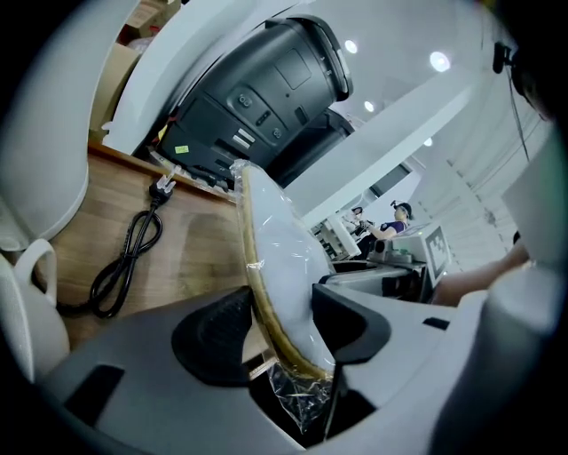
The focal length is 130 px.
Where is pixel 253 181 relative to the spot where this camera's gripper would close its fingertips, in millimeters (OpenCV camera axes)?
(-36, -94, 15)

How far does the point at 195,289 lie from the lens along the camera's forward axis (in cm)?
13.7

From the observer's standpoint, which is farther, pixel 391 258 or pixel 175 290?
pixel 391 258

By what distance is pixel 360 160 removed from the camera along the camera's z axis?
1.906 ft

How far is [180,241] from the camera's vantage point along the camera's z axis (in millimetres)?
153

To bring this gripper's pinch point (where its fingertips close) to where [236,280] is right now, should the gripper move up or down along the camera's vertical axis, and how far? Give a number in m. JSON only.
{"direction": "down", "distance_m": 0.033}

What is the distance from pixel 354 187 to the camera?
2.139 feet

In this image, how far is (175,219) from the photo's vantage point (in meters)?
0.161

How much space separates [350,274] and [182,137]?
2.401 feet

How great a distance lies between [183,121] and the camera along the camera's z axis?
40.6 cm

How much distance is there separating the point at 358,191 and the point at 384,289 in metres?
0.725

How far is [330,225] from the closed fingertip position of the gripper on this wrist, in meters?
0.774

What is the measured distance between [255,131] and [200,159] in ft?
0.974

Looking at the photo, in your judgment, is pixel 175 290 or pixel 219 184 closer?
pixel 175 290

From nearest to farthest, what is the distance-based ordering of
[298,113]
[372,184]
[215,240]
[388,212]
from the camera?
[215,240], [298,113], [372,184], [388,212]

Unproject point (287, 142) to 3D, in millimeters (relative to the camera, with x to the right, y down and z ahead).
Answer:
(30, -461, 693)

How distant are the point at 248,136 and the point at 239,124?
7.5 cm

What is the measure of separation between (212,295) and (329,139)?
3.680 ft

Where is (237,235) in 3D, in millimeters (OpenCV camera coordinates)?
(-84, 23, 241)

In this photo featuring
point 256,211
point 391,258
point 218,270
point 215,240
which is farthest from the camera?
point 215,240

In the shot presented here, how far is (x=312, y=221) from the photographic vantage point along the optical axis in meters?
0.786

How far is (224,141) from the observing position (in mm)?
539

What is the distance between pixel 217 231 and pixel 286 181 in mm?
887

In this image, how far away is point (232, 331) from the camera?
6.5 centimetres

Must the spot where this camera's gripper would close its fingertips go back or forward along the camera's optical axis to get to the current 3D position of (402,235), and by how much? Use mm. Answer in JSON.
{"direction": "forward", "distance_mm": 36}

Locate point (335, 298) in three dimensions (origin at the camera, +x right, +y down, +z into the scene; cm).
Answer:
(3.0, 4.4, 6.9)

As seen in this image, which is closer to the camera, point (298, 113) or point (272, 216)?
point (272, 216)
